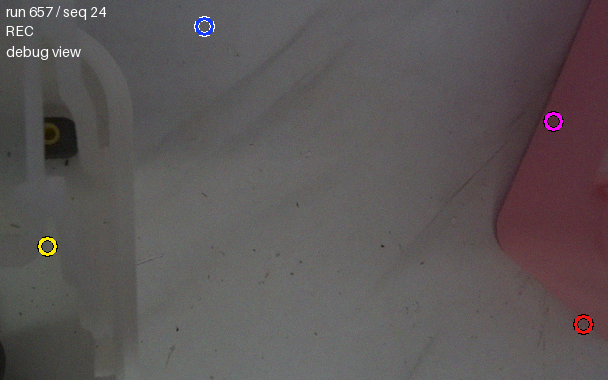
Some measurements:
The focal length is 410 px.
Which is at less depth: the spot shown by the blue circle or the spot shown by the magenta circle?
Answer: The spot shown by the blue circle
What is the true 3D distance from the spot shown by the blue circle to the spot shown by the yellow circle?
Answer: Roughly 0.123 metres
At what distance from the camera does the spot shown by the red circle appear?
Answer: Roughly 0.308 metres
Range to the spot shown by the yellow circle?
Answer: Roughly 0.162 metres
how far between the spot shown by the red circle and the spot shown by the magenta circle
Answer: Roughly 0.133 metres
